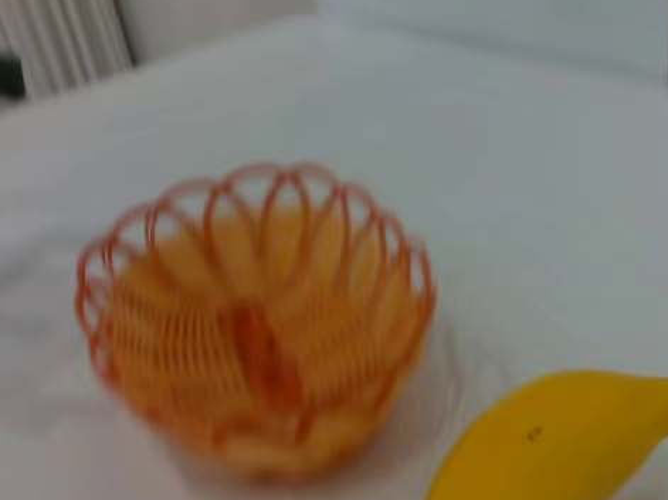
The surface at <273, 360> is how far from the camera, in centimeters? 34.7 cm
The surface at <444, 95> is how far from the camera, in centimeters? 62.6 cm
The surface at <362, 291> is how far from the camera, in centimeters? 37.3 cm
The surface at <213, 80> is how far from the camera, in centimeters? 75.9 cm
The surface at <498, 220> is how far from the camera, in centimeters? 45.1 cm
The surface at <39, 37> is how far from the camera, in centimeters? 181.2 cm
